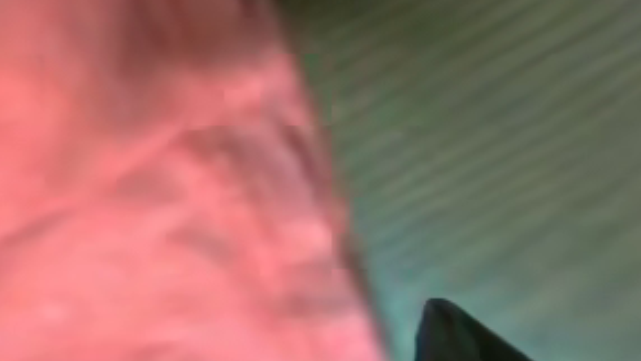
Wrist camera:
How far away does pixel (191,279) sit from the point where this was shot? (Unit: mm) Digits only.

172

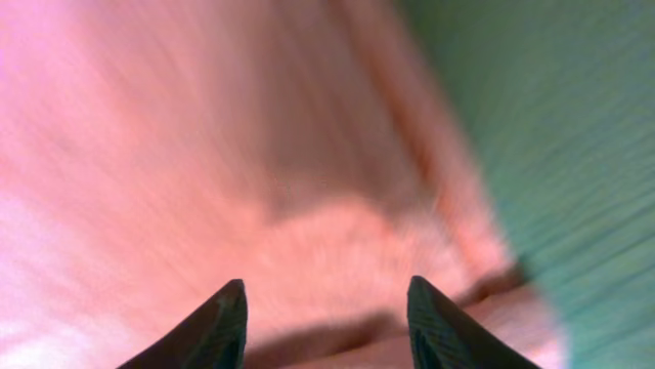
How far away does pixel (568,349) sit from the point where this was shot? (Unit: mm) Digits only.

126

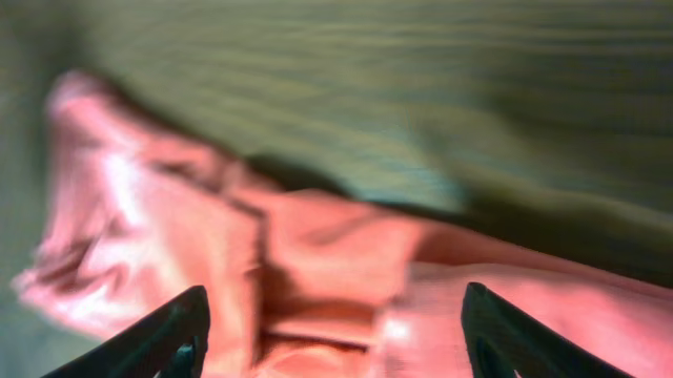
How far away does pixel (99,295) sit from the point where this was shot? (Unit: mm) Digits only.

228

